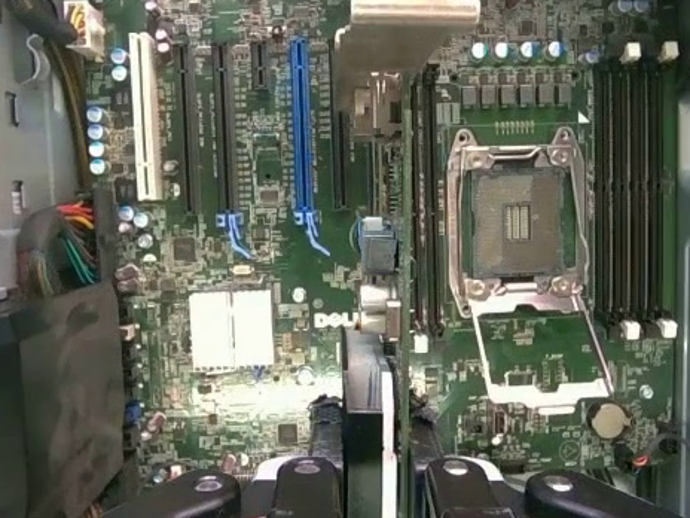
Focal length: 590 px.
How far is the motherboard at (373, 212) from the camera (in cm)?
32.2
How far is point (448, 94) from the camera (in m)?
0.316
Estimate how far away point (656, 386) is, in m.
0.332
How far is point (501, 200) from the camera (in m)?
0.320
